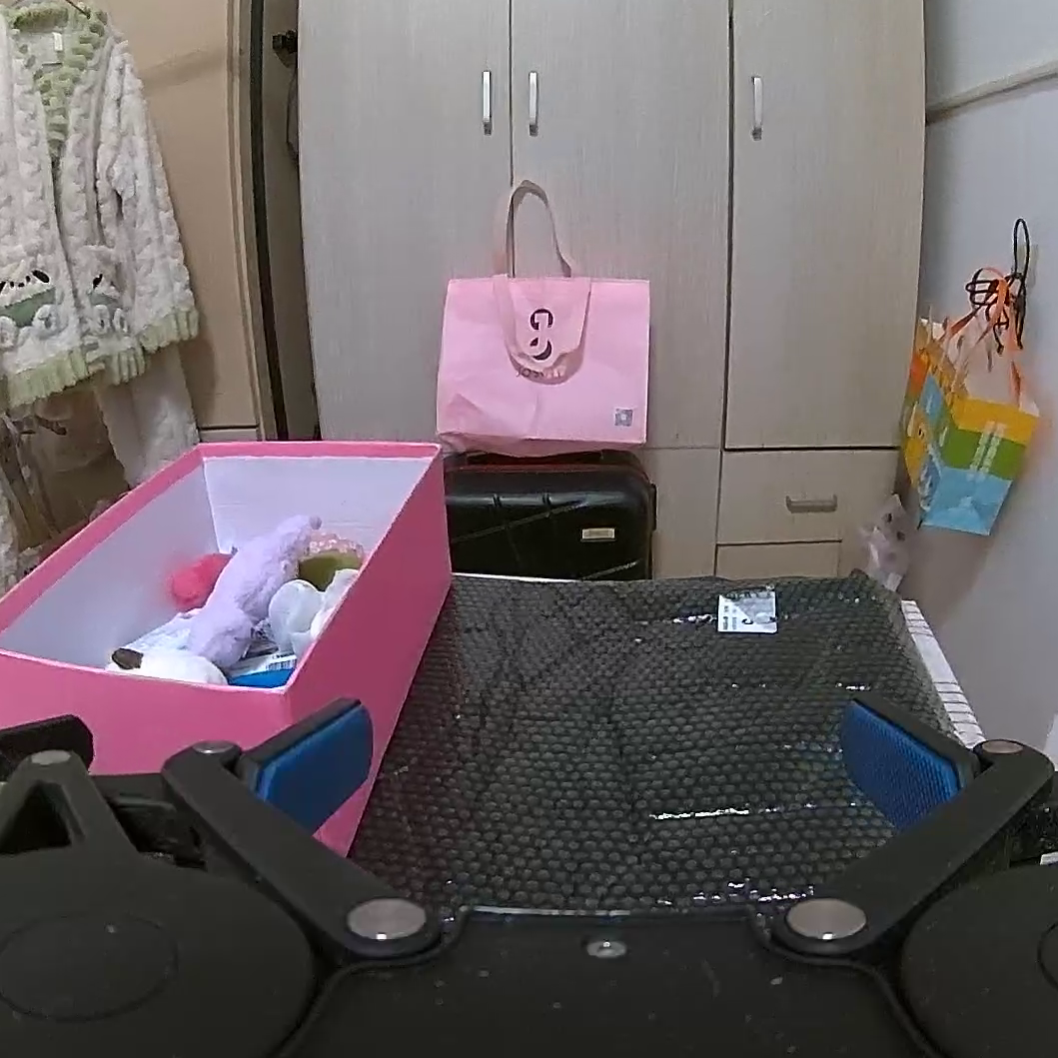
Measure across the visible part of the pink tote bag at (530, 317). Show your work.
True size ≈ 31.1 cm
Endpoints: (443, 315), (648, 322)
Size in the image = sqrt((648 - 443)^2 + (322 - 315)^2) = 205 px
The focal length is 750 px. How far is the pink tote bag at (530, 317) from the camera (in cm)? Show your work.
Distance from the camera = focal length * true size / size in the image = 750 * 31.1 / 205 = 113.8 cm
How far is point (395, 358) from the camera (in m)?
1.182
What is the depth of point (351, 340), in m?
1.164
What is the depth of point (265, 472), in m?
0.519
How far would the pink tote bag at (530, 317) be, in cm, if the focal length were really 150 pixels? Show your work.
Distance from the camera = focal length * true size / size in the image = 150 * 31.1 / 205 = 22.8 cm
